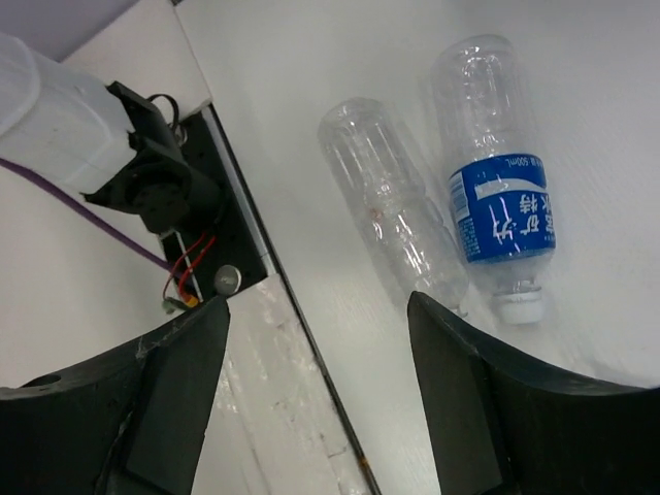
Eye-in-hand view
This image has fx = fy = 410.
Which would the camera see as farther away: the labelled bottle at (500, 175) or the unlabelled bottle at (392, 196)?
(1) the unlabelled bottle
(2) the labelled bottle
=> (1) the unlabelled bottle
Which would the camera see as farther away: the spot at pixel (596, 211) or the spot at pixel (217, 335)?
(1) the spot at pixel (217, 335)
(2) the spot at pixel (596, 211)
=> (2) the spot at pixel (596, 211)
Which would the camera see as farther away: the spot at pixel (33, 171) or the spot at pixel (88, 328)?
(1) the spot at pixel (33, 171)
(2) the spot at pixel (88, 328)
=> (2) the spot at pixel (88, 328)
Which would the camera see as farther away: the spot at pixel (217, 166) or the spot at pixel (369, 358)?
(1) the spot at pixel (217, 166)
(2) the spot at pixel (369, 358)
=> (1) the spot at pixel (217, 166)
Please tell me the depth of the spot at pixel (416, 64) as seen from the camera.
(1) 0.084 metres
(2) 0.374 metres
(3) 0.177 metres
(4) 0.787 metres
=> (2) 0.374 metres
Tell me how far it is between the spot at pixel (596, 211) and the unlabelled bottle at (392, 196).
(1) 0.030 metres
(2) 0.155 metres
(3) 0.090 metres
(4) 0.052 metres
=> (2) 0.155 metres
